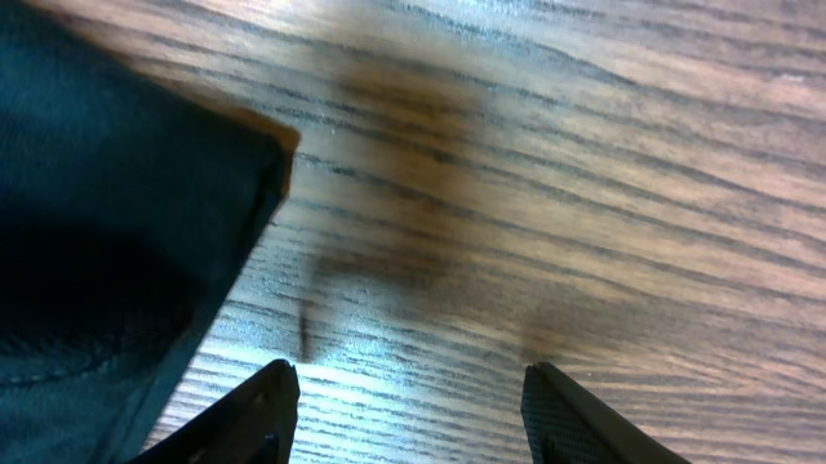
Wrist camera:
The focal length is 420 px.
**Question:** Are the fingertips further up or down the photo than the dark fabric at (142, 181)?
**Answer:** down

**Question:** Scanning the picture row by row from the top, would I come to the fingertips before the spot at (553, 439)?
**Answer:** yes

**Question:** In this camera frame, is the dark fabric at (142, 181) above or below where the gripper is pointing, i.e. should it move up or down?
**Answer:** up

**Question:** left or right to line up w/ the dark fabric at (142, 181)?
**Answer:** left

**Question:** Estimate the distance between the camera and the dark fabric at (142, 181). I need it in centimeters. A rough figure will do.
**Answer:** 9

